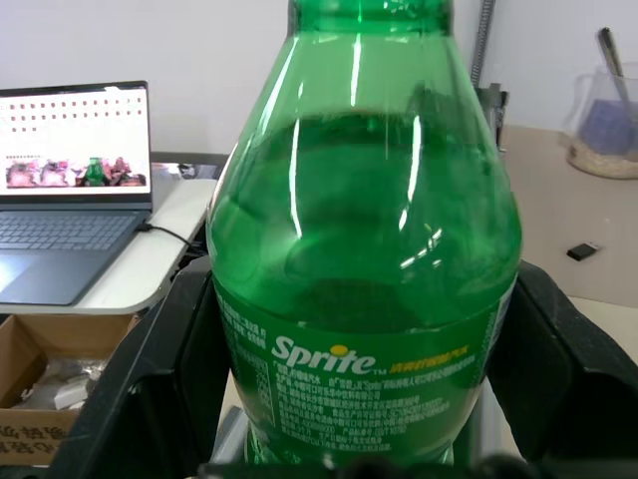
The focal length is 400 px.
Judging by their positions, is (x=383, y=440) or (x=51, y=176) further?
(x=51, y=176)

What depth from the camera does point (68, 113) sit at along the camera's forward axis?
66.6 centimetres

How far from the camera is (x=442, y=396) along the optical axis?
0.064 meters

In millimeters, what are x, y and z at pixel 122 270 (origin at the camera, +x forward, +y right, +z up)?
(553, -277, -43)

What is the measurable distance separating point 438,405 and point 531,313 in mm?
23

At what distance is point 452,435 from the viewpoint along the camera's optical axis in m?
0.073

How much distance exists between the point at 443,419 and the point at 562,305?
29 millimetres

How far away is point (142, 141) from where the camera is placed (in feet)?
2.191

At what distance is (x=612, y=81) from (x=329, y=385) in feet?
1.813

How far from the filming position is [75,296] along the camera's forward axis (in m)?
0.525

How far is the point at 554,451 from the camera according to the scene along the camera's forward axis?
6.6 cm

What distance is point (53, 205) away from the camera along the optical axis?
29.33 inches

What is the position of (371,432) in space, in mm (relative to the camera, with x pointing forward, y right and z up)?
(64, 9, -31)

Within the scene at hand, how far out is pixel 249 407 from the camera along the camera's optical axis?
76mm

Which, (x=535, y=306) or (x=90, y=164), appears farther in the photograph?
(x=90, y=164)

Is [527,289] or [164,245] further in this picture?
[164,245]
